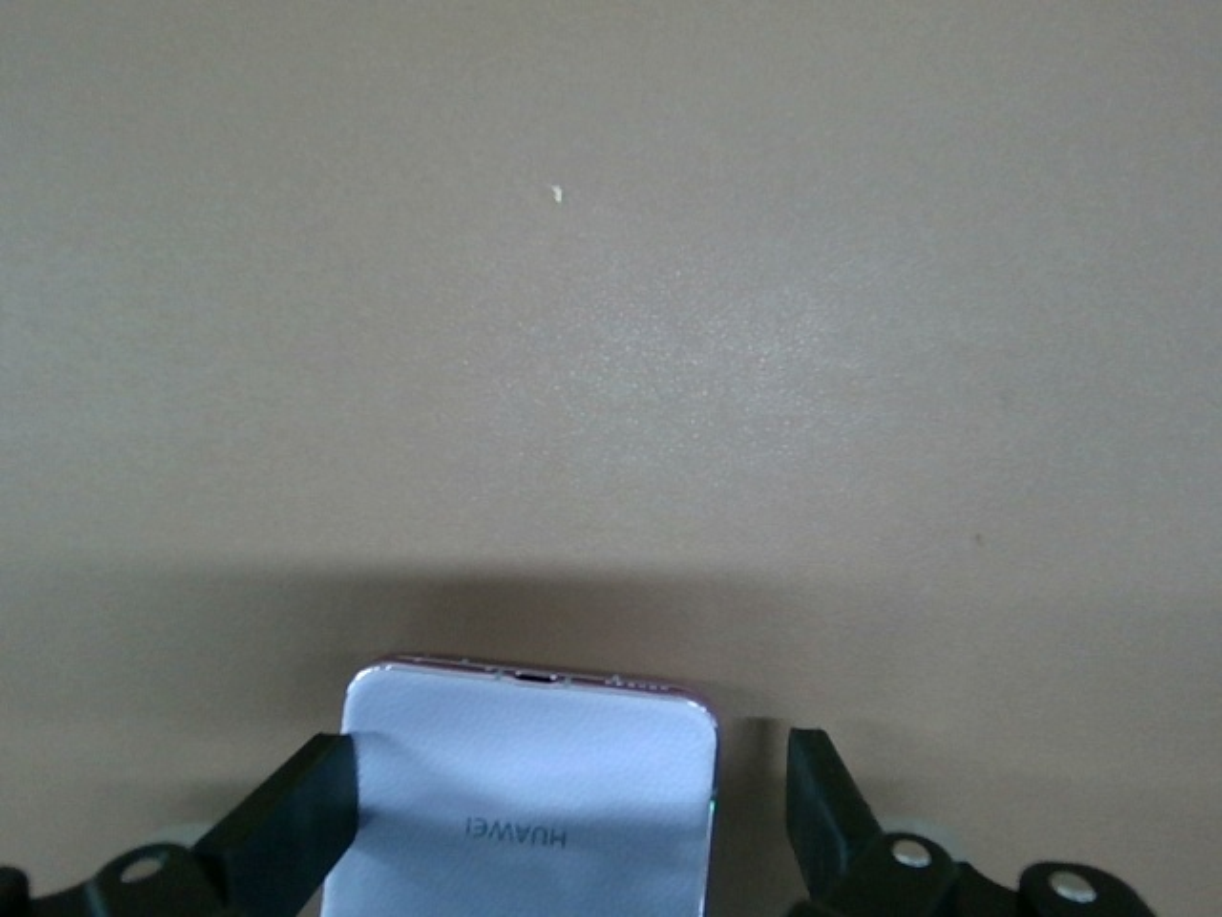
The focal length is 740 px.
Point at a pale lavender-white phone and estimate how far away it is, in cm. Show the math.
Pixel: (527, 791)
Edge pixels: (360, 786), (713, 806)
Size in the image = √((713 - 360)² + (806 - 786)²) = 354 px
True size ≈ 6.8 cm
Distance from the camera = focal length × true size / size in the image = 740 × 6.8 / 354 = 14.2 cm
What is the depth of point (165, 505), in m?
0.158
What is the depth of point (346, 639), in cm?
15.9
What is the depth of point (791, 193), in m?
0.163
